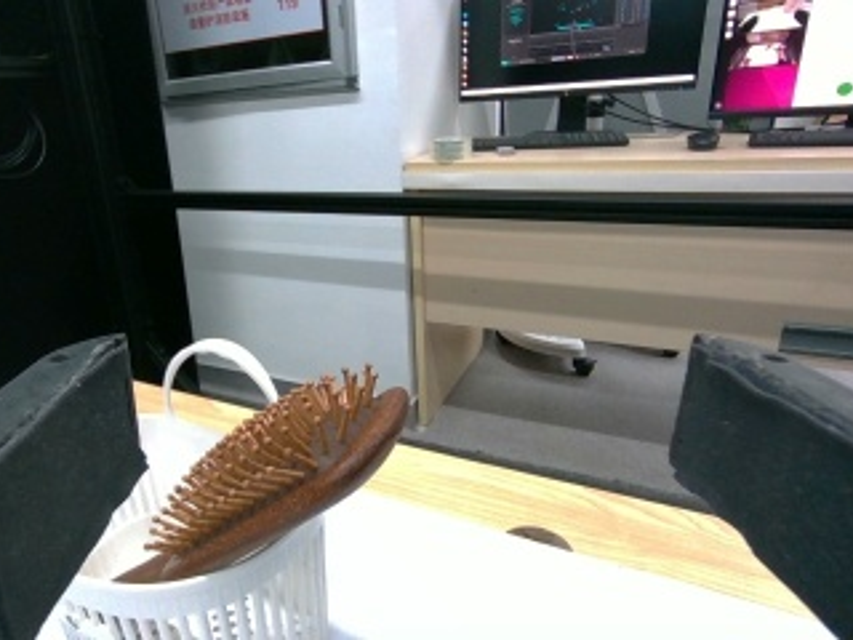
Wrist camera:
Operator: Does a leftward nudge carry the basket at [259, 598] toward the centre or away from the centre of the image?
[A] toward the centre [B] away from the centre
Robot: [B] away from the centre
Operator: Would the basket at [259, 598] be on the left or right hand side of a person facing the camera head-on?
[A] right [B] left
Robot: [A] right
